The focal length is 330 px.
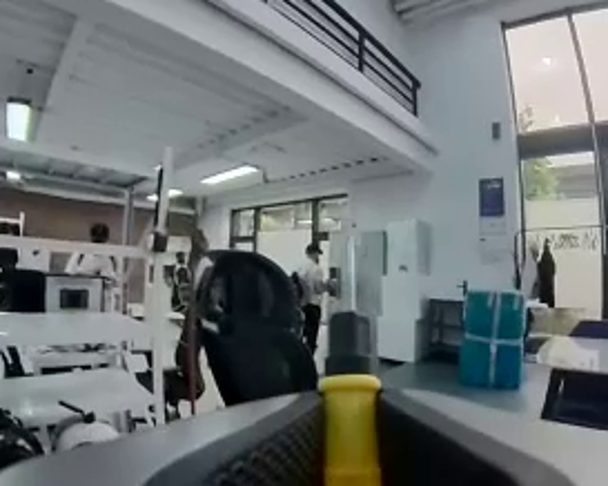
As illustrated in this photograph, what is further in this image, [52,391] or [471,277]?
[471,277]

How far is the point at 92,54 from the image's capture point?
2.204 metres

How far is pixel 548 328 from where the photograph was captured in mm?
3167

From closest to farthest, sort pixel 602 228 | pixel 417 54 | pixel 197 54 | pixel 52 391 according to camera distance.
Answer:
pixel 52 391 → pixel 197 54 → pixel 602 228 → pixel 417 54

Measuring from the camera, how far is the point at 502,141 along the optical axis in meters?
3.581

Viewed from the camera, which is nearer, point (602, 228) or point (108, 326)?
point (108, 326)

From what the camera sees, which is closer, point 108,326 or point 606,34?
point 108,326

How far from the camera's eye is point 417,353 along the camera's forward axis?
12.272 feet

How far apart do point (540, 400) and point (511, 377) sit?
0.371 m

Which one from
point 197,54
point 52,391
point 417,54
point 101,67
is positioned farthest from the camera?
point 417,54

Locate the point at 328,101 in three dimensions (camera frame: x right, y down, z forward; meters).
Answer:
(0.184, -1.167, 2.619)

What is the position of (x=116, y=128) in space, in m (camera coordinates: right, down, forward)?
(-2.232, -1.324, 3.647)

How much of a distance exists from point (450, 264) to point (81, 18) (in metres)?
4.265

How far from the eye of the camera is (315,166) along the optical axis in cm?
519.1

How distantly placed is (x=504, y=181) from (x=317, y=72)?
2614 mm

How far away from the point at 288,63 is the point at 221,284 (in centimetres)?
210.6

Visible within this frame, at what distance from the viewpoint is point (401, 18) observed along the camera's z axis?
4272 millimetres

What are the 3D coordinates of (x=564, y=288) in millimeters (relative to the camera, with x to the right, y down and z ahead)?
(2923, 551, 3107)

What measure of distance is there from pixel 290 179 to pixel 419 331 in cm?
354.1

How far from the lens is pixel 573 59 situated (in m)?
3.072

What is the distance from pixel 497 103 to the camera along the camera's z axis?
142.88 inches

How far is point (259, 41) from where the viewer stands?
209.7cm

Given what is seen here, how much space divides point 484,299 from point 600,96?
293.3cm
